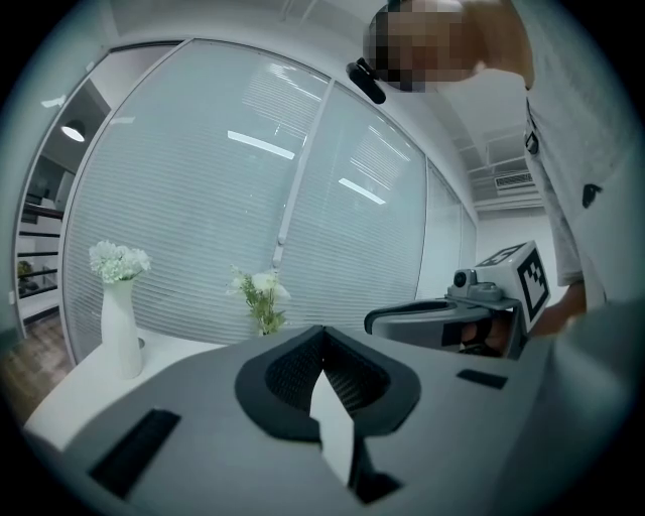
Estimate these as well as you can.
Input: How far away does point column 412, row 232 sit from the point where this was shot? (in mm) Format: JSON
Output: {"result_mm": 1025}
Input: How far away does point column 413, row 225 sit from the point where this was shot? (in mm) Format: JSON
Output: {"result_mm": 1033}
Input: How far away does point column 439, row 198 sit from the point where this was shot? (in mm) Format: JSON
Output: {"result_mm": 1284}
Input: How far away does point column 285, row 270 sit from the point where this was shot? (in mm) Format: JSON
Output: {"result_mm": 627}
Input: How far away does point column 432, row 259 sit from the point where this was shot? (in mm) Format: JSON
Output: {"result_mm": 1180}
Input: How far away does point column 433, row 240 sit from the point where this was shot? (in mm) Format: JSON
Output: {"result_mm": 1188}
